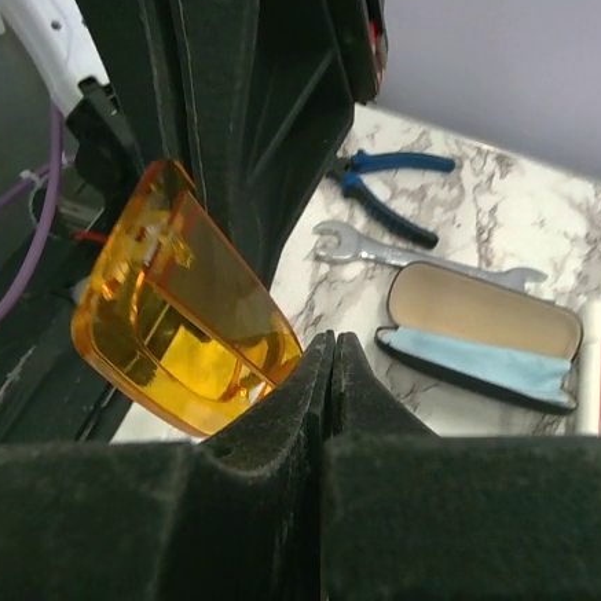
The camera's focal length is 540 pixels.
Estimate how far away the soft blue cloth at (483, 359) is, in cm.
43.3
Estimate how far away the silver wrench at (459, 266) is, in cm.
50.6
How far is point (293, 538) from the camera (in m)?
0.057
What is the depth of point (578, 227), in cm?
55.7
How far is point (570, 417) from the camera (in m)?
0.433
